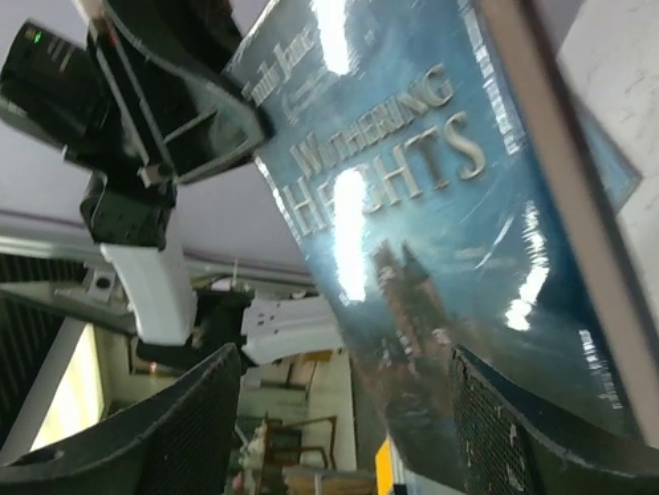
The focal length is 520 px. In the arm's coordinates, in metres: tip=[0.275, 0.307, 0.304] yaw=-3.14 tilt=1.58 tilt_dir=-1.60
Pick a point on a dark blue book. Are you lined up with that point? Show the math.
Dark blue book: pixel (399, 166)
Going straight down, the gripper lands at: (529, 378)
Error right in the picture ≈ 0.030 m (measured in the arm's xy plane; from this camera angle, the point appears left of the landing spot)
Error up in the picture ≈ 0.054 m
Picture right, in the arm's axes = (cos(yaw), sin(yaw)) = (cos(-3.14), sin(-3.14)) = (-1.000, -0.002)
Picture up, in the arm's axes = (-sin(yaw), cos(yaw)) = (0.002, -1.000)
Move = error right × picture right + error up × picture up = 0.030 × (-1.000, -0.002) + 0.054 × (0.002, -1.000) = (-0.030, -0.054) m
New position = tip + move = (0.275, 0.307) + (-0.030, -0.054) = (0.245, 0.253) m
Distance to move = √((-0.030)² + (-0.054)²) = 0.062 m
Lined up (within 0.02 m)? 0.062 ≥ 0.02, so no
